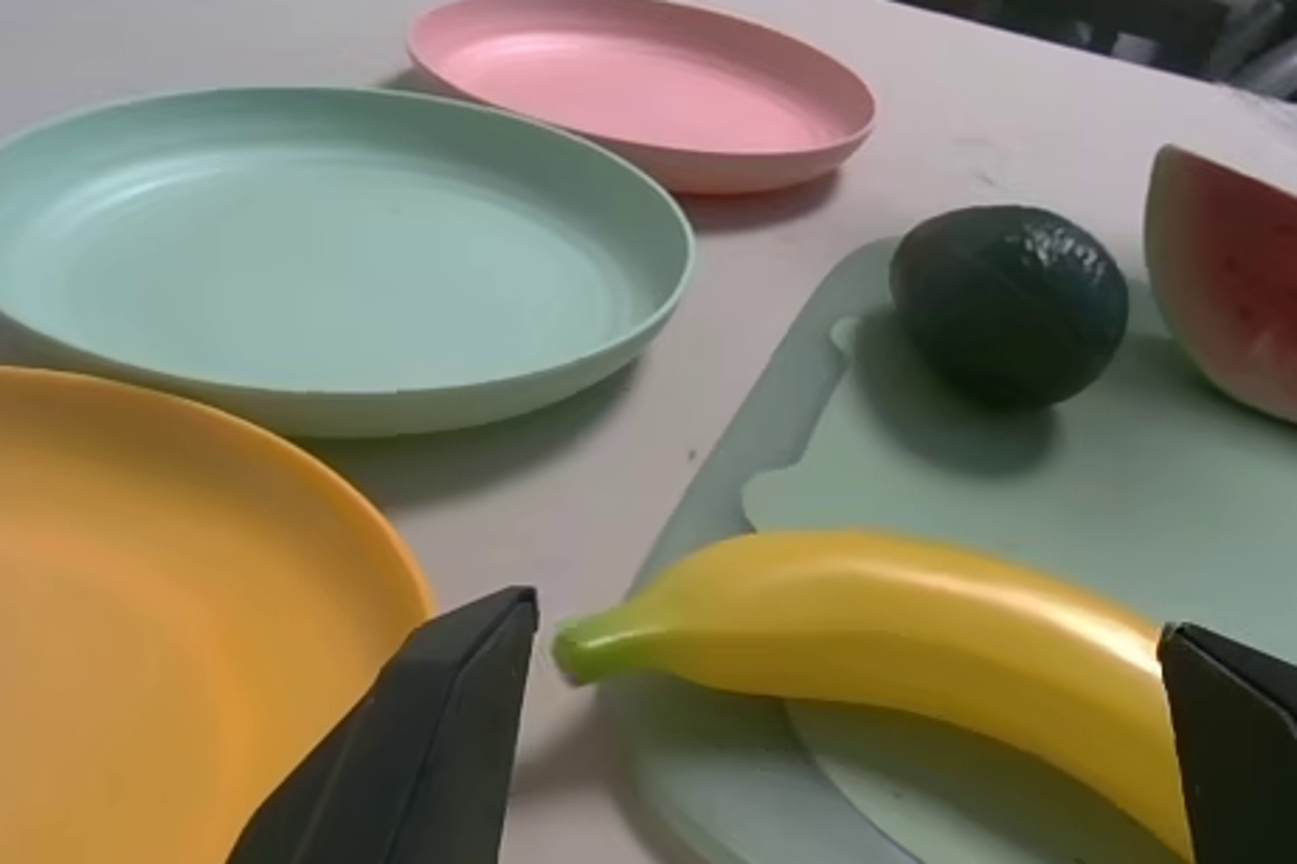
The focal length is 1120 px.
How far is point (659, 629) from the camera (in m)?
0.191
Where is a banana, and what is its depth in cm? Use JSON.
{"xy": [972, 640], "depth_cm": 19.8}
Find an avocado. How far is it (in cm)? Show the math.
Position in the image: (1011, 299)
Endpoints: (898, 308), (1126, 308)
Apparent size = 1126 - 898 = 228 px
Physical size: about 6.2 cm
Distance from the camera = focal length * physical size / apparent size = 1120 * 6.2 / 228 = 30.5 cm
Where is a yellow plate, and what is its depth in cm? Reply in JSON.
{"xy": [128, 598], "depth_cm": 21.2}
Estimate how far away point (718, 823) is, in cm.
19.5
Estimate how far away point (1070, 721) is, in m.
0.196
